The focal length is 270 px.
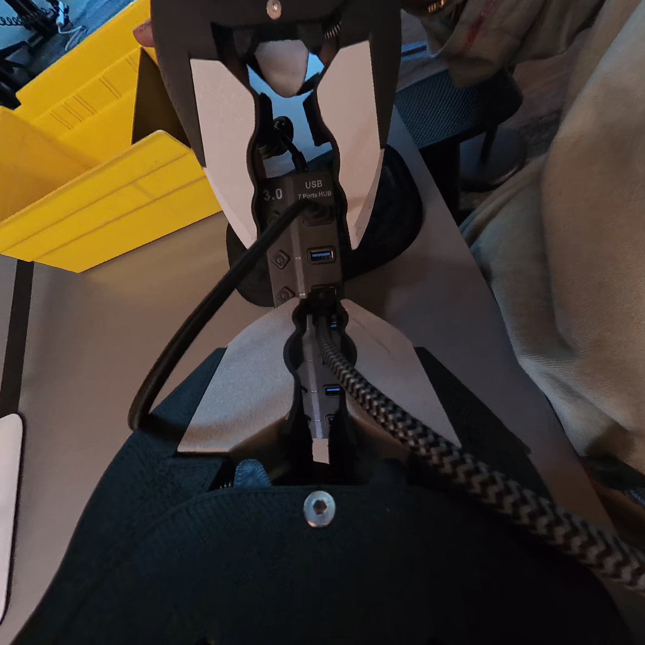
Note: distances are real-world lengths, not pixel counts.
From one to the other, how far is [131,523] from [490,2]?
0.329 meters

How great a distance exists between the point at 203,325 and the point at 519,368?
0.194 metres

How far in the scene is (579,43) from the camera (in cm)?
90.7

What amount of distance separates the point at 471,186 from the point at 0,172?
1117 mm

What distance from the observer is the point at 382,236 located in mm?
216

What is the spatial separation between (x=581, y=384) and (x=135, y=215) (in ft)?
1.286

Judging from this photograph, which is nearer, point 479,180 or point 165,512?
point 165,512

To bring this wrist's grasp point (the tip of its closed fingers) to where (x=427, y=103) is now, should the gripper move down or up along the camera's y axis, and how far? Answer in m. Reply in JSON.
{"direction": "up", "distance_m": 0.233}

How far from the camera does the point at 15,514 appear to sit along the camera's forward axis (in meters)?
0.310

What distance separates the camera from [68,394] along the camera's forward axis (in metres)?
0.329

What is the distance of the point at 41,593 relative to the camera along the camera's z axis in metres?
0.272

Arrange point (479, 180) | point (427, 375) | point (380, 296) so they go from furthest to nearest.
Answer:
point (479, 180) > point (380, 296) > point (427, 375)

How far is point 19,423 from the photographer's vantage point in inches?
13.50

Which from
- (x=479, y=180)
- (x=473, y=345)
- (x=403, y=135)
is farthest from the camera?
(x=479, y=180)

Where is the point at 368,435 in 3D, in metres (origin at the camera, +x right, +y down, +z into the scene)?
(0.011, 0.028, 0.068)

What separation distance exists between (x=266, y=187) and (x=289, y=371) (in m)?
0.118

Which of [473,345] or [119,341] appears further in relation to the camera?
[119,341]

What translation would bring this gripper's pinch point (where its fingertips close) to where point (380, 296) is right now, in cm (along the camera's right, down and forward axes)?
(4.9, -1.2, 8.0)

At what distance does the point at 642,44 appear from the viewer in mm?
117

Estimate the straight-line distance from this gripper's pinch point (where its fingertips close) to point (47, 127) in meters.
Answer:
0.505

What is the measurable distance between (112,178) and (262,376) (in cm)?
27.2

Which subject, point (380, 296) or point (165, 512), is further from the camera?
point (380, 296)

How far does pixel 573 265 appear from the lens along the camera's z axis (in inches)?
5.61

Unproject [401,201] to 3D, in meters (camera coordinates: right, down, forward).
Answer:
(0.063, -0.096, 0.216)

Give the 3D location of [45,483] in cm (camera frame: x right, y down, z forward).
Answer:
(-31.4, 18.3, 30.6)

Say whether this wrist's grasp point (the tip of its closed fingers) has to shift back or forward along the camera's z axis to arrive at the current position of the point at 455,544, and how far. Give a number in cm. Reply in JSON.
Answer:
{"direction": "back", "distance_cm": 9.9}

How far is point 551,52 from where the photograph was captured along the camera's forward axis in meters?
0.221
